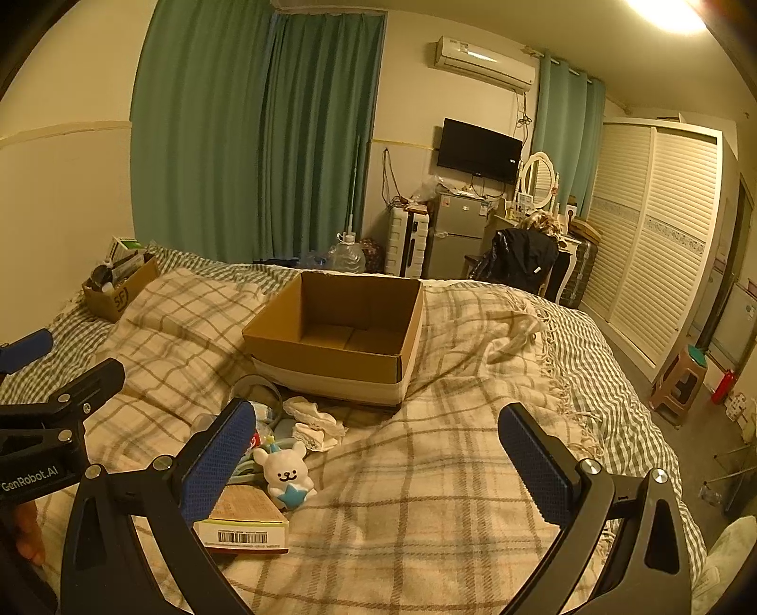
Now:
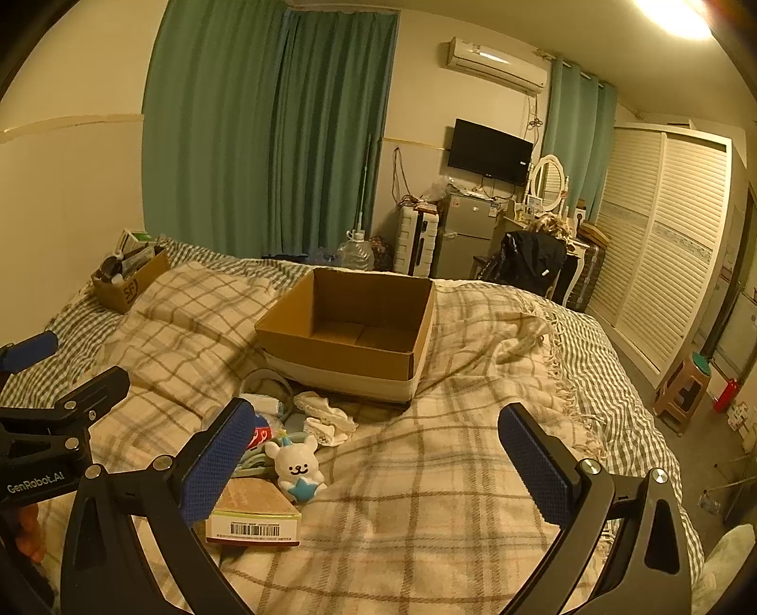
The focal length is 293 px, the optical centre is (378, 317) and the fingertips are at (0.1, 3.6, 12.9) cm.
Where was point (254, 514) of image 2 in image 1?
[242, 522]
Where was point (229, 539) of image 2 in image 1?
[217, 547]
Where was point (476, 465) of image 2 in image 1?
[467, 468]
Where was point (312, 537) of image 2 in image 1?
[302, 544]
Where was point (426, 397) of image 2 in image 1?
[417, 399]
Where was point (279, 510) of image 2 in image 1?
[266, 517]
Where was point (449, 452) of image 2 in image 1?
[439, 455]
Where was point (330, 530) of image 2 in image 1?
[319, 537]
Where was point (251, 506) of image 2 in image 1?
[239, 514]
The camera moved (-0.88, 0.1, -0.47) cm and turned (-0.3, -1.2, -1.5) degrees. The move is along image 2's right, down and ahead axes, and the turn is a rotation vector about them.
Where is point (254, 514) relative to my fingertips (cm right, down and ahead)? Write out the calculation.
In image 1: (242, 522)
Lens distortion: too large to triangulate
Estimated depth ~ 16.0 cm
Right of the camera ~ -8.8 cm
Down from the camera ~ 14.1 cm
Offset = (right, down, depth) - fingertips = (-8.8, 14.1, 16.0) - (0.1, 3.6, 12.9) = (-8.9, 10.5, 3.1) cm
Between the fingers? no
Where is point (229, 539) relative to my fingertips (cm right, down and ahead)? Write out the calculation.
In image 1: (217, 547)
Lens distortion: too large to triangulate
Estimated depth ~ 14.5 cm
Right of the camera ~ -10.8 cm
Down from the camera ~ 16.1 cm
Offset = (right, down, depth) - fingertips = (-10.8, 16.1, 14.5) - (0.1, 3.6, 12.9) = (-10.9, 12.5, 1.6) cm
Between the fingers? no
